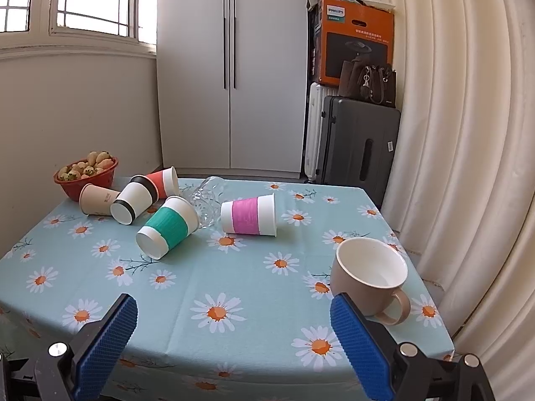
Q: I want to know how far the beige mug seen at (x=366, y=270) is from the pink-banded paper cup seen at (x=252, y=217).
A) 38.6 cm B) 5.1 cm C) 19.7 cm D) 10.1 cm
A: C)
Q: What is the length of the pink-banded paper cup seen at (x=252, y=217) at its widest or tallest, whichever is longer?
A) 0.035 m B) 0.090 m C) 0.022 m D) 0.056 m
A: B)
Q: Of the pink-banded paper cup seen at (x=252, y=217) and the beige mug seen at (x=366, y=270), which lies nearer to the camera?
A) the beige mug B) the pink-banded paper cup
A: A)
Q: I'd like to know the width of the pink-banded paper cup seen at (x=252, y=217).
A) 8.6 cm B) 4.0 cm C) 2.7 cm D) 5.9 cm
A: D)
